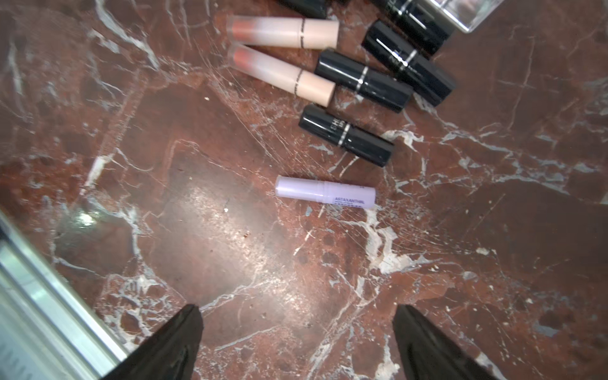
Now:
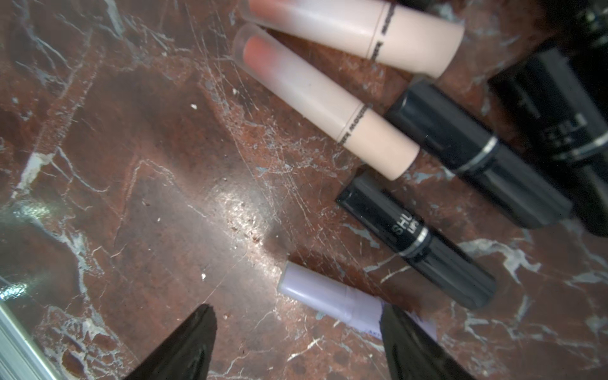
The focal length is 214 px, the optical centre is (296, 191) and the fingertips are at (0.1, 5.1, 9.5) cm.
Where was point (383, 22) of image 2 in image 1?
[300, 27]
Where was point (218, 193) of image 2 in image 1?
[229, 148]
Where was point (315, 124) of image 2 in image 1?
[279, 87]
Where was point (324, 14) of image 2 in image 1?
[272, 30]
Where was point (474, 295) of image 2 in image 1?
[380, 154]
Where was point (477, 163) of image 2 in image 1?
[362, 81]
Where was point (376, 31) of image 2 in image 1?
[298, 31]
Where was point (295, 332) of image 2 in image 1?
[294, 231]
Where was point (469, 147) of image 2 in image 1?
[356, 74]
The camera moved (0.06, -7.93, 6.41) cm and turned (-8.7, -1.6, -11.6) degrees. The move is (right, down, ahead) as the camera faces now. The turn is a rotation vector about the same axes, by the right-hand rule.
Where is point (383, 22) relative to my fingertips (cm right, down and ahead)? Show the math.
In image 1: (300, 27)
Lens distortion: small, but non-square pixels can throw off triangulation
Depth ≈ 8.2 cm
Right of the camera ≈ 3.3 cm
Down from the camera ≈ -6.1 cm
From the fingertips = (right, down, depth) - fingertips = (3.3, -6.1, 8.2) - (0.1, 5.1, 9.5) = (3.2, -11.2, -1.3) cm
Is that point where the fingertips would close? no
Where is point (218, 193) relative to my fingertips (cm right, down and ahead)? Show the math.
In image 1: (229, 148)
Lens distortion: small
Corrected for the turn = (229, 148) rotated by (8.7, 1.6, 11.6) degrees = (246, 101)
Parallax in y = 101 - 193 = -92 px
Pixels from centre = 101 - 191 = -90 px
Depth = (focal length · move down - pixels from centre · move ahead) / parallax = (214 · (-7.93) - (-90) · 6.41) / (-92) = (-1697.02 - (-576.9)) / (-92) = -1120.12 / (-92) = 12.2 cm
Right of the camera = (x - centre x) · depth / focal length = (218 - 296) · 12.2 / 214 = -4.4 cm
Down from the camera = (y - centre y) · depth / focal length = (193 - 191) · 12.2 / 214 = 0.1 cm
From the fingertips = (right, down, depth) - fingertips = (-4.4, 0.1, 12.2) - (0.1, 5.1, 9.5) = (-4.5, -5.0, 2.7) cm
Is that point where the fingertips would close? no
